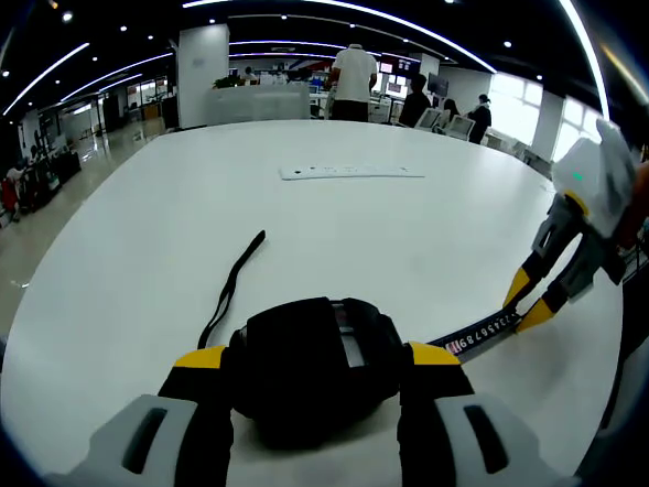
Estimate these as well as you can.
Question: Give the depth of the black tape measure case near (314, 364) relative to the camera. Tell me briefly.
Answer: The black tape measure case near (314, 364) has a depth from the camera of 7.1 cm.

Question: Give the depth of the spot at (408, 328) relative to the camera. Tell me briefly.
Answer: The spot at (408, 328) has a depth from the camera of 17.2 cm.

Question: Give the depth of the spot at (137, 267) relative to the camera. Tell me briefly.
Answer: The spot at (137, 267) has a depth from the camera of 19.2 cm.

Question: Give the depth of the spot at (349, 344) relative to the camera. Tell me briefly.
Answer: The spot at (349, 344) has a depth from the camera of 7.9 cm.

